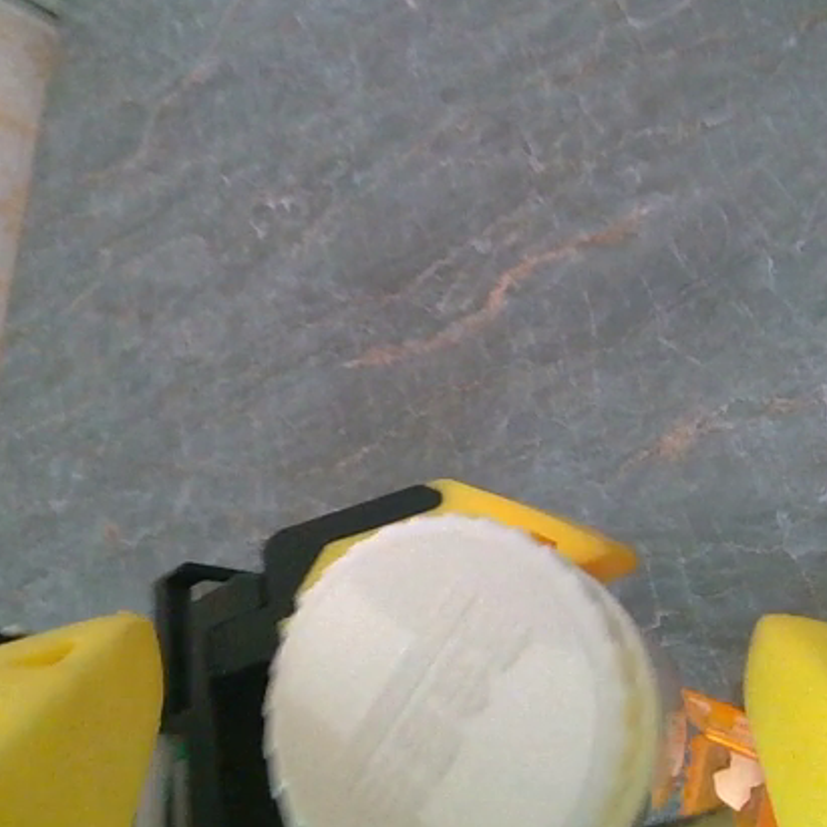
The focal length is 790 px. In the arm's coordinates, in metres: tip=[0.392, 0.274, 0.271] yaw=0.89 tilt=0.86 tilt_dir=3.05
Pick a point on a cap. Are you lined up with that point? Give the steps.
Cap: at (453, 697)
Spot straight below the gripper: (454, 653)
Gap right in the picture ≈ 0.006 m
Gap up in the picture ≈ -0.003 m
Picture right, in the arm's axes = (cos(yaw), sin(yaw)) = (cos(0.89), sin(0.89)) = (0.629, 0.777)
Picture up, in the arm's axes = (-sin(yaw), cos(yaw)) = (-0.777, 0.629)
Move = gap right * picture right + gap up * picture up = 0.006 * (0.629, 0.777) + (-0.003) * (-0.777, 0.629) = (0.006, 0.003) m
New position = tip + move = (0.392, 0.274) + (0.006, 0.003) = (0.398, 0.277) m
Length of the move = sqrt(0.006^2 + 0.003^2) = 0.007 m
Lined up (within 0.02 m)? 0.007 < 0.02, so yes
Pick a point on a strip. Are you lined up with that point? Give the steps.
Strip: at (715, 767)
Spot straight below the gripper: (454, 653)
Gap right in the picture ≈ -0.038 m, after correcting for the viewing angle (in raw pixels, the point is right of the landing spot)
Gap up in the picture ≈ -0.071 m
Picture right, in the arm's axes = (cos(yaw), sin(yaw)) = (cos(0.89), sin(0.89)) = (0.629, 0.777)
Picture up, in the arm's axes = (-sin(yaw), cos(yaw)) = (-0.777, 0.629)
Move = gap right * picture right + gap up * picture up = -0.038 * (0.629, 0.777) + (-0.071) * (-0.777, 0.629) = (0.031, -0.074) m
New position = tip + move = (0.392, 0.274) + (0.031, -0.074) = (0.423, 0.200) m
Length of the move = sqrt(0.031^2 + (-0.074)^2) = 0.080 m
Lined up (within 0.02 m)? 0.080 >= 0.02, so no
